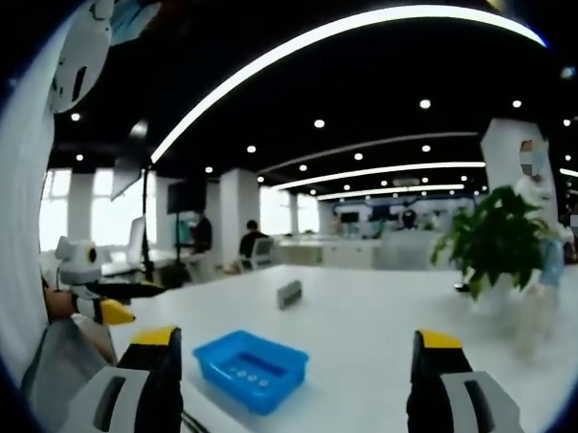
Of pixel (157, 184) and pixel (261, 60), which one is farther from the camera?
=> pixel (157, 184)
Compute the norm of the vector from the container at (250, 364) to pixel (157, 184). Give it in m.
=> roughly 4.54 m
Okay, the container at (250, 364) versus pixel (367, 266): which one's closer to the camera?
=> the container at (250, 364)
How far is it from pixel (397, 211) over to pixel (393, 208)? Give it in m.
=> roughly 0.13 m
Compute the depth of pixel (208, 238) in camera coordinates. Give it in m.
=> roughly 2.54 m
